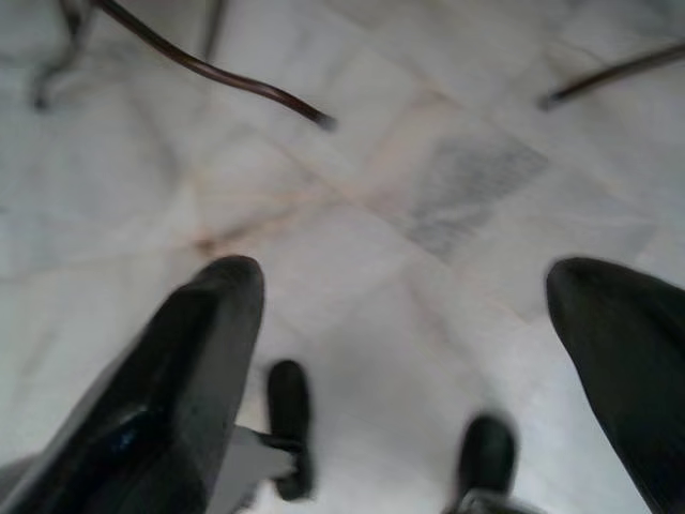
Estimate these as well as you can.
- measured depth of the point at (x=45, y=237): 84.6 centimetres
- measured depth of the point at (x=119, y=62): 91.5 centimetres
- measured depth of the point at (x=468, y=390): 62.7 centimetres
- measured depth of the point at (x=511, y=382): 62.1 centimetres
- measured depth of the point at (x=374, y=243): 71.1 centimetres
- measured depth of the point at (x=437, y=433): 61.6 centimetres
